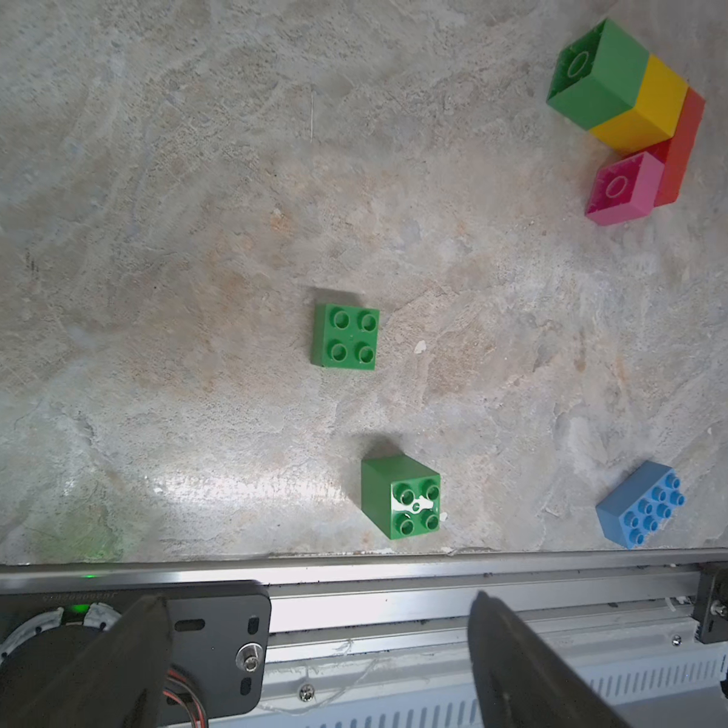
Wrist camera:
<question>Seen from the camera, does reaching the pink brick @ (x=626, y=183) from its right put the hand between the studs-up green brick @ (x=400, y=483) and the pink brick @ (x=626, y=183)?
Options: no | yes</question>
<answer>no</answer>
<question>Starting at the studs-up green brick @ (x=400, y=483) in the picture, which horizontal direction leads toward the pink brick @ (x=626, y=183), right or left?
Options: right | left</question>
<answer>right</answer>
